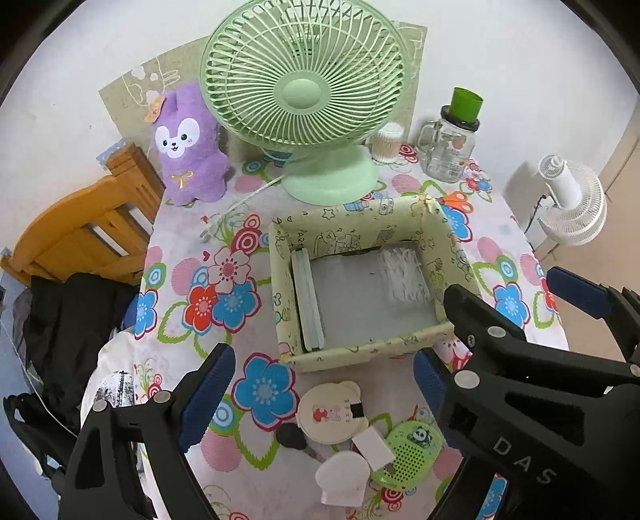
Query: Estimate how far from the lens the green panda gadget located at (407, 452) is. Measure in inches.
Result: 8.6
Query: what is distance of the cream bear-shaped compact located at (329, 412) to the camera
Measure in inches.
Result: 9.7
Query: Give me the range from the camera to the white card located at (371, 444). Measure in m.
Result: 0.200
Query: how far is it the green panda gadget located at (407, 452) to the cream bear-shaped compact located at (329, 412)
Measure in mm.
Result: 106
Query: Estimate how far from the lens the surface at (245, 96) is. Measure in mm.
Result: 178
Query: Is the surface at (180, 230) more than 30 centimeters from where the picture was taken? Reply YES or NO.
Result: YES.
